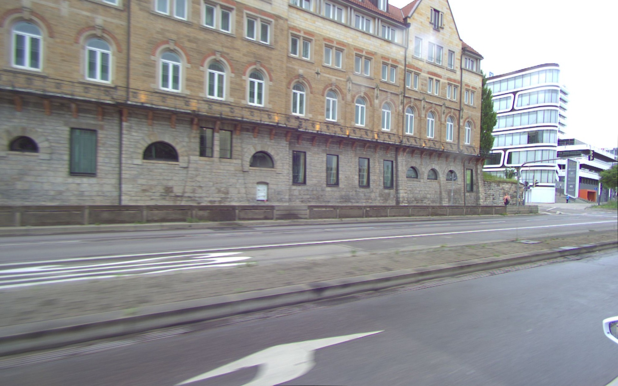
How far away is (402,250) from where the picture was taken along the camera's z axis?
25.0 ft

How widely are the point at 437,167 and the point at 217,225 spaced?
23048 millimetres

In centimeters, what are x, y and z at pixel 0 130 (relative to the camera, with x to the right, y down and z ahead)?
(-1435, -288, 1464)

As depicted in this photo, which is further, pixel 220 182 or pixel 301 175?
pixel 301 175

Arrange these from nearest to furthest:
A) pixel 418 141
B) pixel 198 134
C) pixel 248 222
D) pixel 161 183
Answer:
pixel 248 222
pixel 161 183
pixel 198 134
pixel 418 141

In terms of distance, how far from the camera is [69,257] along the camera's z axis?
23.7ft

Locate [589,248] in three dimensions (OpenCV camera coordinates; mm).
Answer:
(8665, 1590, 9878)

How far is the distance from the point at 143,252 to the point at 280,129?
14.7m

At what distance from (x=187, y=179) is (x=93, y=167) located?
4.61m

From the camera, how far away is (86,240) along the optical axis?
9.95 metres

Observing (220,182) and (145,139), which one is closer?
(145,139)

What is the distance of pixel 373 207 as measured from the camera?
21277mm

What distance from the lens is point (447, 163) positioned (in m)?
31.3

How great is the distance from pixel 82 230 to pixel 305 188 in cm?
1359

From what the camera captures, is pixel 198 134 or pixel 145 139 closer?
pixel 145 139

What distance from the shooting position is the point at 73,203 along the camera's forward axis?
15.9m

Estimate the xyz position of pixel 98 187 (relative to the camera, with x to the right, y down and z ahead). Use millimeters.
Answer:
(-11099, -396, 16543)

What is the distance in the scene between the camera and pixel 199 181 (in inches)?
726

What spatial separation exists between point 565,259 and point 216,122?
1720 cm

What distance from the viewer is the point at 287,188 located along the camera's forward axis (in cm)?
2187

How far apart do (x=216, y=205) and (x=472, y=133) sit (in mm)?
28815

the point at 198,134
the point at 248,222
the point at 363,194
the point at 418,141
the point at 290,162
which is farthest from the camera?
the point at 418,141

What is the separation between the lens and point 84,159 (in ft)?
53.8
